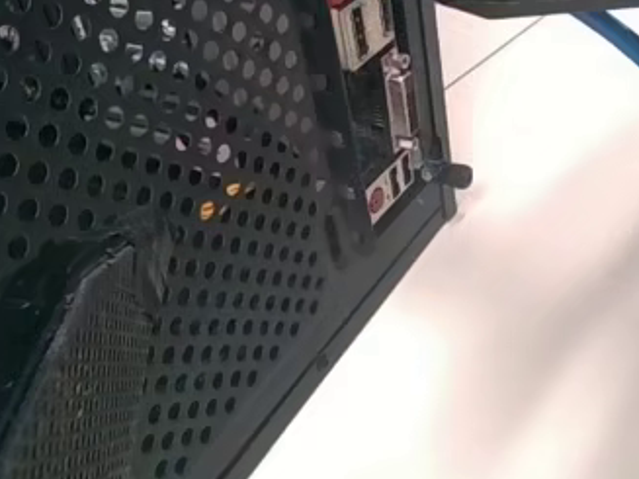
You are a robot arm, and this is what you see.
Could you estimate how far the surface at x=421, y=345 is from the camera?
26.6 centimeters.

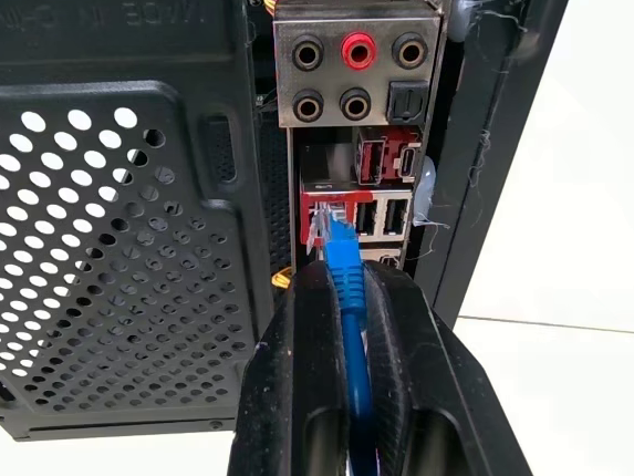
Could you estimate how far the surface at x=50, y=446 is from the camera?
19.2 centimeters.

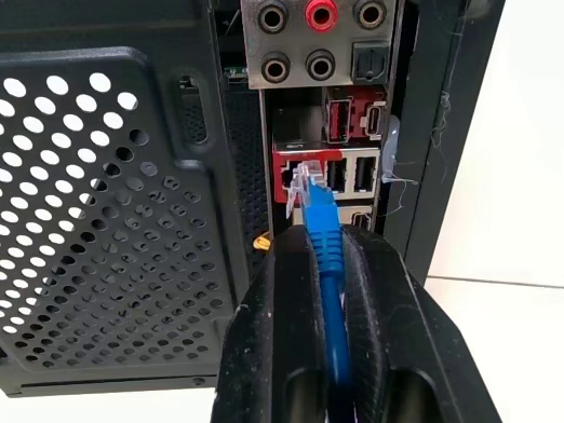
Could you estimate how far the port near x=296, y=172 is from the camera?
12.6 centimeters.

